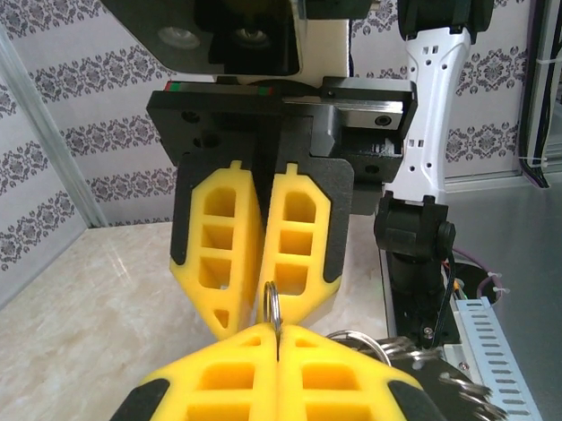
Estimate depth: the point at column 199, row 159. 0.124 m from the camera.
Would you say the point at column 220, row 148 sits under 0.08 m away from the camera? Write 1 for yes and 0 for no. 0
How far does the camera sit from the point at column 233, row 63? Around 0.105 m.
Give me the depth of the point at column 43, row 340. Depth: 0.559 m.
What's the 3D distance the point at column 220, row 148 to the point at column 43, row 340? About 0.613 m apart.
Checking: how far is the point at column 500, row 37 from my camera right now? Estimated at 0.593 m.
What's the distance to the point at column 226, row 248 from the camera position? That's 0.127 m.
